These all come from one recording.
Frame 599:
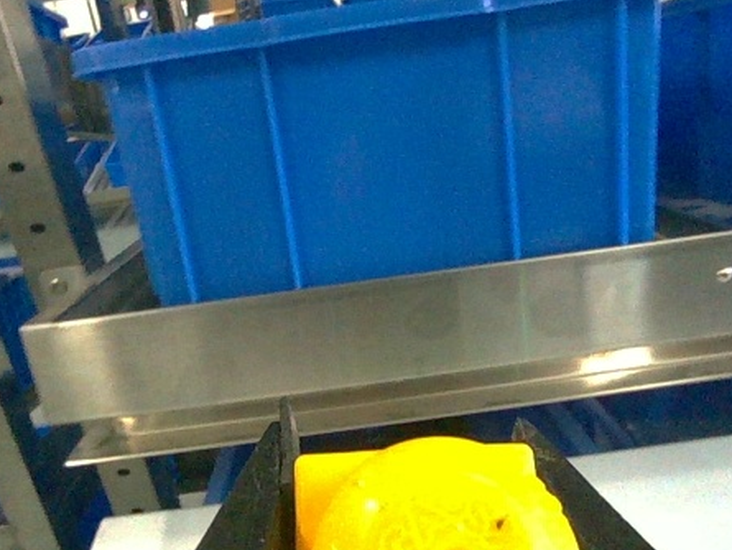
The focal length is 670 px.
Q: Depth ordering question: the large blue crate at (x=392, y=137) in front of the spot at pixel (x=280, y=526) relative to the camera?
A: No
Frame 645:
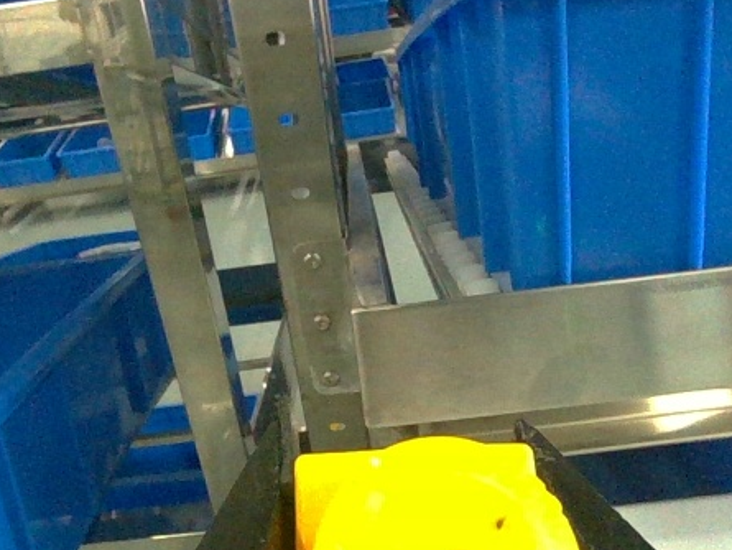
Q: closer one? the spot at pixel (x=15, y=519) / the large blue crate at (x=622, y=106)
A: Weighing the spot at pixel (x=15, y=519) against the large blue crate at (x=622, y=106) for camera distance, the nearer is the large blue crate at (x=622, y=106).
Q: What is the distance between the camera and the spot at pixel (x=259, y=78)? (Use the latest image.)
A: From where the picture was taken, the spot at pixel (x=259, y=78) is about 41.9 centimetres away.
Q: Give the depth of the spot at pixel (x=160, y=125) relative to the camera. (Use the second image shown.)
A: From where the picture was taken, the spot at pixel (x=160, y=125) is about 41.2 centimetres away.
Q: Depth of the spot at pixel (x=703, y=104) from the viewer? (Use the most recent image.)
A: Relative to the camera, the spot at pixel (x=703, y=104) sits at a depth of 32.9 centimetres.
